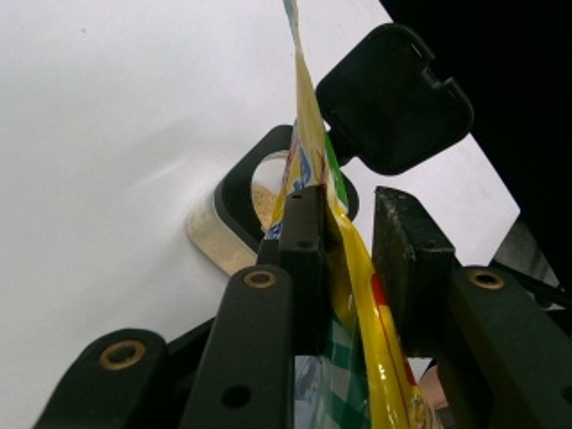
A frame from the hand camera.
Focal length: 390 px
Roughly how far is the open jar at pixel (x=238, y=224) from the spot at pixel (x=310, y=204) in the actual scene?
10.6 cm

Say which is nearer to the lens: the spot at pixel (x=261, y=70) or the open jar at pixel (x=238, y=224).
The open jar at pixel (x=238, y=224)

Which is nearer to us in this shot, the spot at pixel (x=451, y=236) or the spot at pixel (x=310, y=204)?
The spot at pixel (x=310, y=204)

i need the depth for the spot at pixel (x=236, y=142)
30.8 cm

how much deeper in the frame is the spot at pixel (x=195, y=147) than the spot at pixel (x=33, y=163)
5.1 cm

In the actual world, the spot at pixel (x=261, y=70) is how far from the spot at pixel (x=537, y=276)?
160.0 cm

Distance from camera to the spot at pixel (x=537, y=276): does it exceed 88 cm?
Yes

